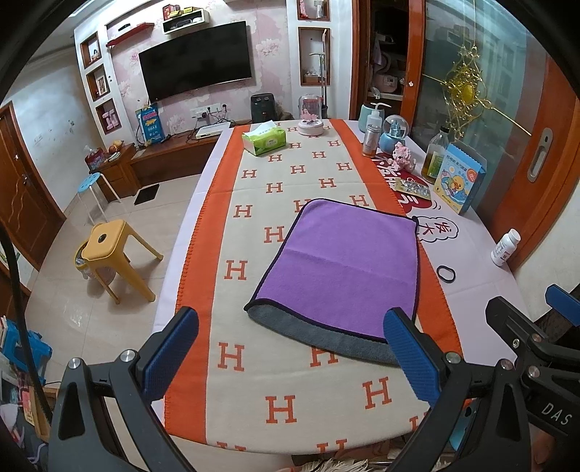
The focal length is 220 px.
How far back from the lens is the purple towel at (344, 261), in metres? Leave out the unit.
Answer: 0.430
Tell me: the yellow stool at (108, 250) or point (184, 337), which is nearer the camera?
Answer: point (184, 337)
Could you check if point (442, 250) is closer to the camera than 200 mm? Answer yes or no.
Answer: No.
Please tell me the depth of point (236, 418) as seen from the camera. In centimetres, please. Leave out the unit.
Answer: 25.9
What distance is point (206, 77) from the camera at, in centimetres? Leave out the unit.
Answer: 156.3
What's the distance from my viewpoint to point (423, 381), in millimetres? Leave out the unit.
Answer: 64
